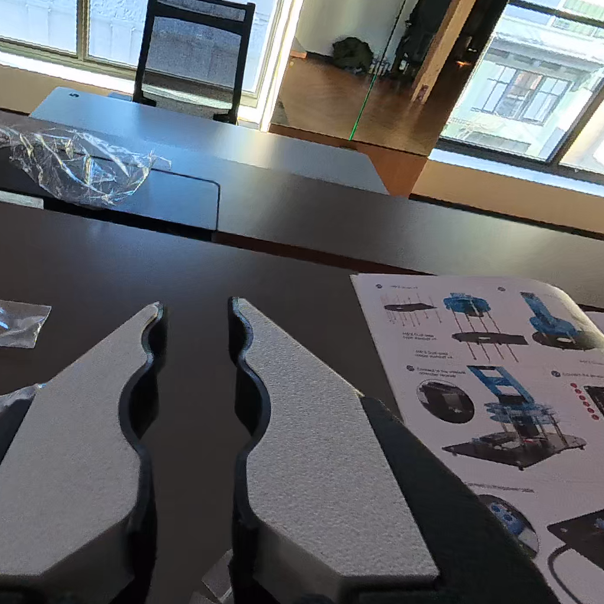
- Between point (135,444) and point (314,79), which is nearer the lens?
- Point (135,444)
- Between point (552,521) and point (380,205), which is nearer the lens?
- Point (552,521)
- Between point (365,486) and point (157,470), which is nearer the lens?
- Point (365,486)
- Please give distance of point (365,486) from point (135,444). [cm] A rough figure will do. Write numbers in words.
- Four centimetres
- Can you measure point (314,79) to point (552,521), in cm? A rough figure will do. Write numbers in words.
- Two hundred ninety-two centimetres
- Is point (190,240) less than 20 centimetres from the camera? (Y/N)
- N
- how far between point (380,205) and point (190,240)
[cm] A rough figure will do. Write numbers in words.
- Twenty-four centimetres
